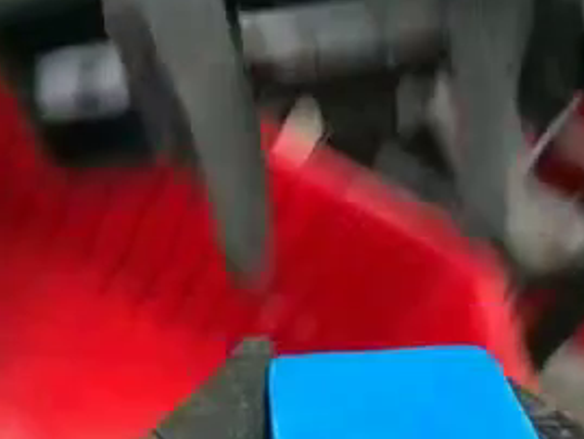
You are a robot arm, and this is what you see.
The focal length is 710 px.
<question>How far is the point at 127,385 from where the picture was taken? (Unit: centimeters)</question>
<answer>56.9</answer>
<question>Compute the depth of the point at 96,407 in camera coordinates. (Unit: centimeters)</question>
<answer>53.5</answer>
<question>How far into the scene is the point at 498,374, counting from the camera? (Unit: centimeters)</question>
<answer>8.4</answer>
<question>Looking at this photo, what's the depth of the point at 474,394? (Unit: centimeters)</question>
<answer>8.4</answer>
